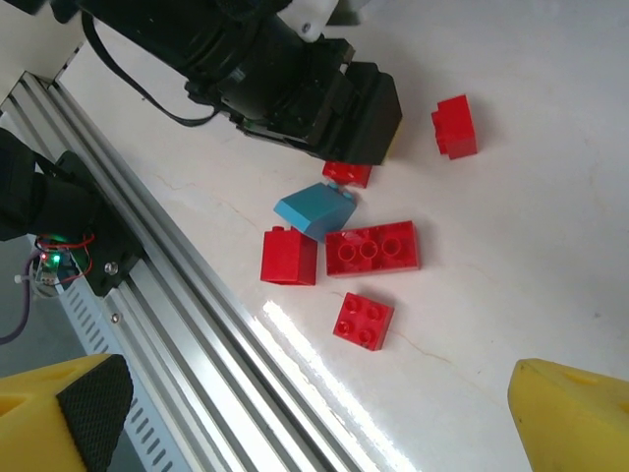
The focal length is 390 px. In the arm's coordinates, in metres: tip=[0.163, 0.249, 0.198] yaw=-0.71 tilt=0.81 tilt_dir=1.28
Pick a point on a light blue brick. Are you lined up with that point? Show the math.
Light blue brick: pixel (319, 208)
Spot straight below the gripper: (425, 350)
Gap right in the image ≈ -0.063 m
Gap up in the image ≈ 0.098 m
Image right, in the arm's axes = (cos(yaw), sin(yaw)) = (cos(-0.71), sin(-0.71)) = (0.758, -0.652)
Image up, in the arm's axes = (-sin(yaw), cos(yaw)) = (0.652, 0.758)
Move = gap right × image right + gap up × image up = -0.063 × (0.758, -0.652) + 0.098 × (0.652, 0.758) = (0.016, 0.115) m
New position = tip + move = (0.163, 0.249) + (0.016, 0.115) = (0.179, 0.364) m
Length of the move = √(0.016² + 0.115²) = 0.116 m
Lined up (within 0.02 m)? 0.116 ≥ 0.02, so no
